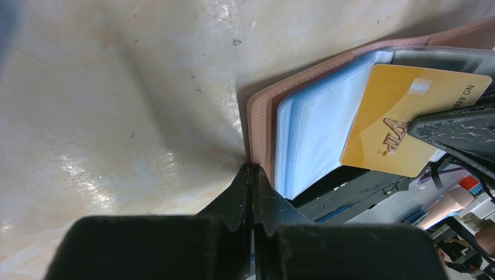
Query: Sliding the leather at x=473, y=36 straight sideways out of the frame, which way is the shorter trip, right or left?
Result: right
Query: From the camera's own point of view, is the leather at x=473, y=36 toward its left or right?
Result: right
Query: To centre the yellow credit card at x=410, y=91 in the frame, would a right or left pan of the camera help?
Result: right
Query: If you pan a magnifier upward starting at the photo's bottom edge, which of the leather at x=473, y=36 or the yellow credit card at x=410, y=91 does it pass over first?
Result: the yellow credit card
